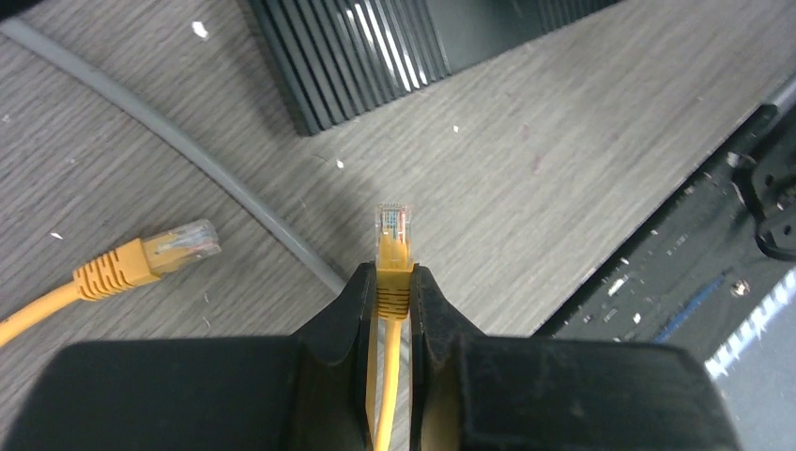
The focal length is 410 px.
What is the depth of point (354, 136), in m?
0.15
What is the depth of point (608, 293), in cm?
21.5
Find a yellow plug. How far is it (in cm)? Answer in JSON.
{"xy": [133, 265], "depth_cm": 13.0}
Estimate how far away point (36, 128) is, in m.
0.12
